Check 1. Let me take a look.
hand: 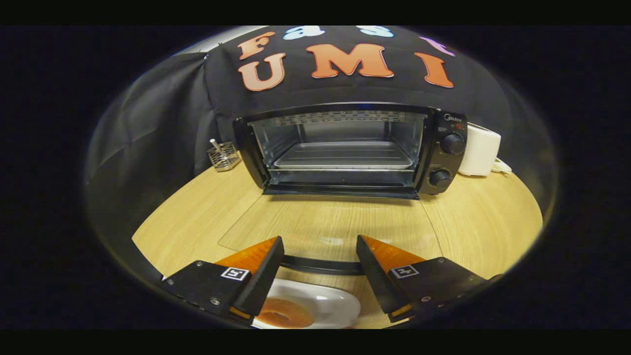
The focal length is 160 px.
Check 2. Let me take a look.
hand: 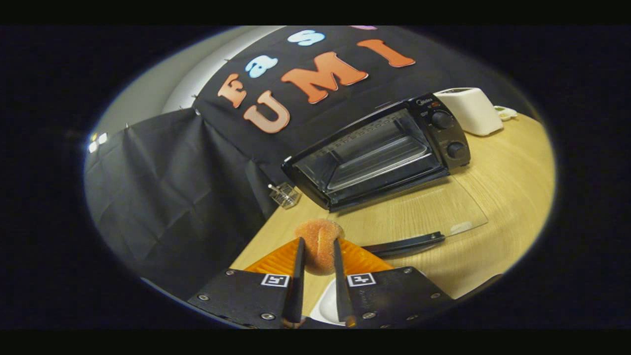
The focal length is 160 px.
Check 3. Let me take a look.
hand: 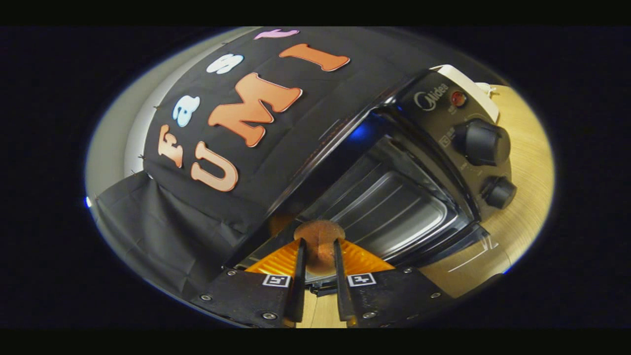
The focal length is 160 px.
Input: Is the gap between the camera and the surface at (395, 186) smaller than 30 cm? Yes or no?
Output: yes
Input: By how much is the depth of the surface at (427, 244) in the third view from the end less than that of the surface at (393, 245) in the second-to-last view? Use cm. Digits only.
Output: 3.4
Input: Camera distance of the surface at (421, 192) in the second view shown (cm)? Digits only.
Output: 25.8
